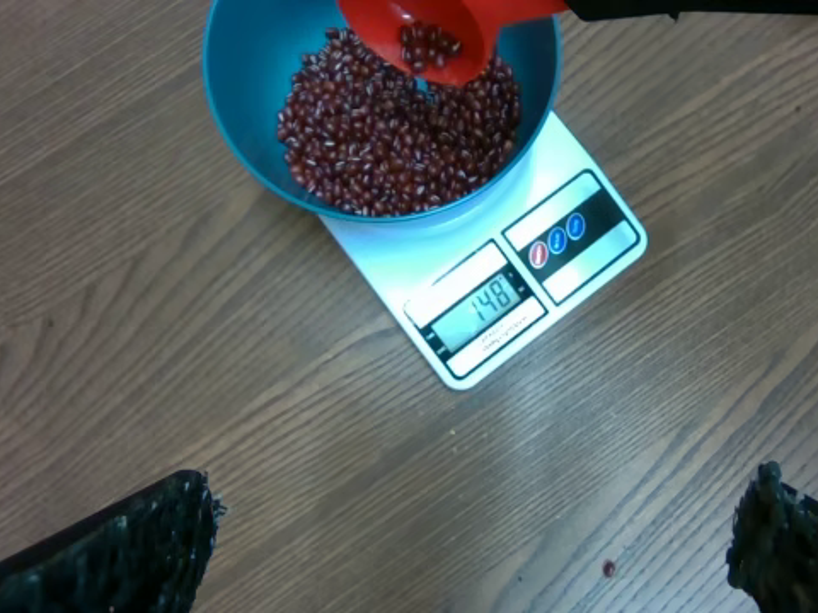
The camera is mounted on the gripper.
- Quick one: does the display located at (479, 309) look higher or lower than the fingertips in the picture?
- higher
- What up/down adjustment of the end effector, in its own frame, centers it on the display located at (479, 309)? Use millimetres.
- down 74 mm
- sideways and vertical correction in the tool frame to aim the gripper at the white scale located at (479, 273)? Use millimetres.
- left 3 mm, then down 54 mm
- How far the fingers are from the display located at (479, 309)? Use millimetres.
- 237 mm
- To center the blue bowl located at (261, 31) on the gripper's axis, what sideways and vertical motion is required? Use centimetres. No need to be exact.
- left 12 cm, then up 8 cm
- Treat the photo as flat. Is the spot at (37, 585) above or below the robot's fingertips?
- below
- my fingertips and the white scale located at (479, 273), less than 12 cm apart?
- nope
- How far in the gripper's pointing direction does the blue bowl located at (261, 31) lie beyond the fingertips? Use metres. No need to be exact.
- 0.25 m
